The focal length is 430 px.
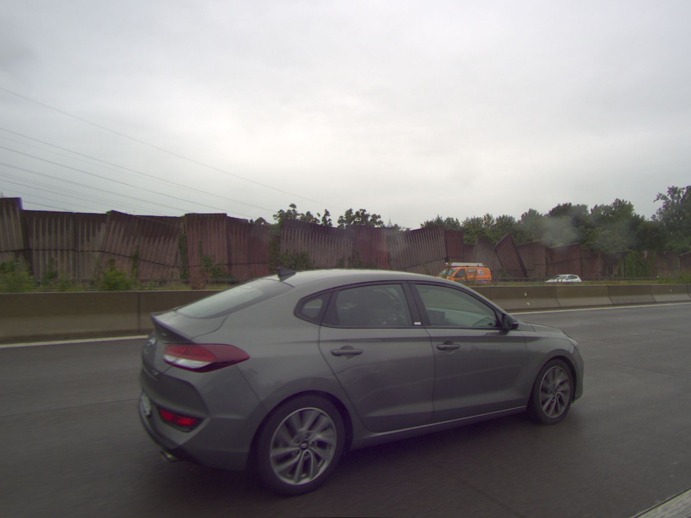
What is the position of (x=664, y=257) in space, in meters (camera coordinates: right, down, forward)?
(48.33, -0.25, 64.30)

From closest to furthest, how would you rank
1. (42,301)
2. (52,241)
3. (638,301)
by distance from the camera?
(42,301) → (638,301) → (52,241)

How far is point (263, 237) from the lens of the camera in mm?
32446

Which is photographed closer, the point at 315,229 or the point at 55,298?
the point at 55,298

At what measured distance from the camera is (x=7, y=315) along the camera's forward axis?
7749 mm

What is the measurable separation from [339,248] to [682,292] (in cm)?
2271

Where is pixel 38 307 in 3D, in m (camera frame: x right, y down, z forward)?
(-5.77, 0.89, 7.98)

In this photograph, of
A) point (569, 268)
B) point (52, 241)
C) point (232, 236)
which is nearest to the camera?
point (52, 241)

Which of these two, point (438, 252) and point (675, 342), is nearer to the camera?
point (675, 342)

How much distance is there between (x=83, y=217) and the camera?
26.7m

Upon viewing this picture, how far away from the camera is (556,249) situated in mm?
50512

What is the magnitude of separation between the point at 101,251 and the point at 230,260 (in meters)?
8.25

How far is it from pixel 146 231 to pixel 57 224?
4.89 m

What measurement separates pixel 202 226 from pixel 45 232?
358 inches

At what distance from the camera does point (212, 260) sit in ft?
99.3

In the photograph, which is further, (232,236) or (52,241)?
(232,236)

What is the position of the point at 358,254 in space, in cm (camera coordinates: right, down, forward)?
(109, -35, 3685)

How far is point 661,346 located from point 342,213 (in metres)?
36.3

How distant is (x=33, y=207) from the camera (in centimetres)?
2543

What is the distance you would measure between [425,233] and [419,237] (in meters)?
0.75

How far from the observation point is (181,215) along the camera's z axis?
29543 mm

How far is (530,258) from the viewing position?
48.4 meters

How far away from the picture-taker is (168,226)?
28969 mm
